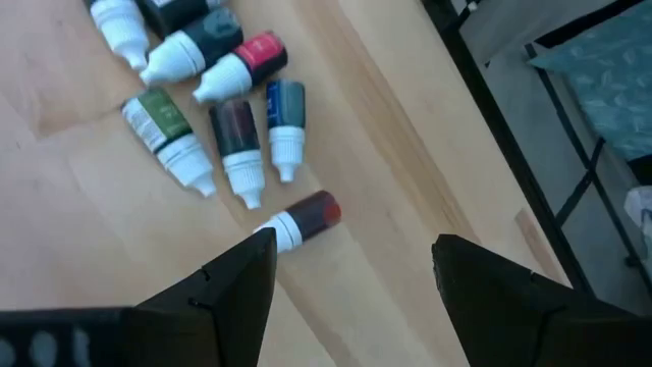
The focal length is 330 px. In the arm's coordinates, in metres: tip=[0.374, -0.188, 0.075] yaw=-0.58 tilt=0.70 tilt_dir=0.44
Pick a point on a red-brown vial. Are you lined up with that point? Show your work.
Red-brown vial: pixel (304, 218)
Where the gripper would land, going straight down: (299, 251)
Offset right in the image: about -0.003 m
Offset up in the image: about 0.014 m
Image right, in the arm's axes = (cos(yaw), sin(yaw)) = (cos(-0.58), sin(-0.58)) = (0.836, -0.548)
Image up, in the arm's axes = (-sin(yaw), cos(yaw)) = (0.548, 0.836)
Move = offset right * image right + offset up * image up = -0.003 * (0.836, -0.548) + 0.014 * (0.548, 0.836) = (0.005, 0.013) m
Goal = tip + move = (0.374, -0.188) + (0.005, 0.013) = (0.379, -0.175) m
Length of the move = sqrt(0.005^2 + 0.013^2) = 0.014 m
Lined up (within 0.02 m)? 0.014 < 0.02, so yes
